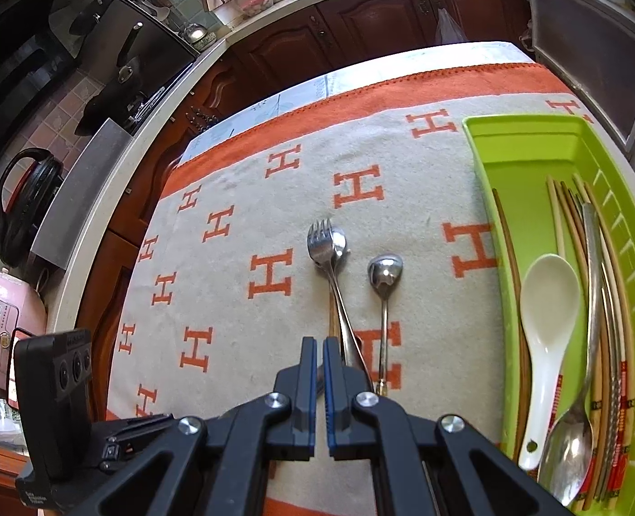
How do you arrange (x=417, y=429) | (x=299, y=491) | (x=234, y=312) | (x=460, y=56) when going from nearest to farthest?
1. (x=417, y=429)
2. (x=299, y=491)
3. (x=234, y=312)
4. (x=460, y=56)

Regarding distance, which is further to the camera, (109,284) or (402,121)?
(109,284)

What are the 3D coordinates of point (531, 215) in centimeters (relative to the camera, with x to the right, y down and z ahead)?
(15.9, -3.4, 16.0)

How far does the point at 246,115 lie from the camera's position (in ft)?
1.496

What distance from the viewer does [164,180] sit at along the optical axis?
1.849 ft

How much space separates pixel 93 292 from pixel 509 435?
586mm

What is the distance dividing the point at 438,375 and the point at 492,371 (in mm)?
36

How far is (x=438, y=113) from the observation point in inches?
9.68

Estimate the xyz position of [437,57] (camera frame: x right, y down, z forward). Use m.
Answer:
(0.177, -0.302, 0.306)

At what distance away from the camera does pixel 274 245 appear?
26.0cm

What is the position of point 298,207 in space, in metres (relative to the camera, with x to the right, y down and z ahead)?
(-0.019, -0.050, 0.269)

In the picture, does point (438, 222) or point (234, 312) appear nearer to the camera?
point (438, 222)

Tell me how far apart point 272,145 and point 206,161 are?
0.490 ft

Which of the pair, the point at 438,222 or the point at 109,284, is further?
the point at 109,284

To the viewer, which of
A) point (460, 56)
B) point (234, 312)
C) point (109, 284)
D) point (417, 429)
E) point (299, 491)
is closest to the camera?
point (417, 429)

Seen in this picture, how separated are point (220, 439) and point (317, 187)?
0.789ft

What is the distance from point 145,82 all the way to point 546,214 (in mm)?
1058

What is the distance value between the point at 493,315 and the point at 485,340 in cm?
1.7

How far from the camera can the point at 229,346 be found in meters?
0.231

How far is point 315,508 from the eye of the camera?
13.5cm

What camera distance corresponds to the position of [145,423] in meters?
0.154

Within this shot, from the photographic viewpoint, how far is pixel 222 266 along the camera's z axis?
0.282m

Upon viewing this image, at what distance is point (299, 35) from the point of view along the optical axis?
741 mm
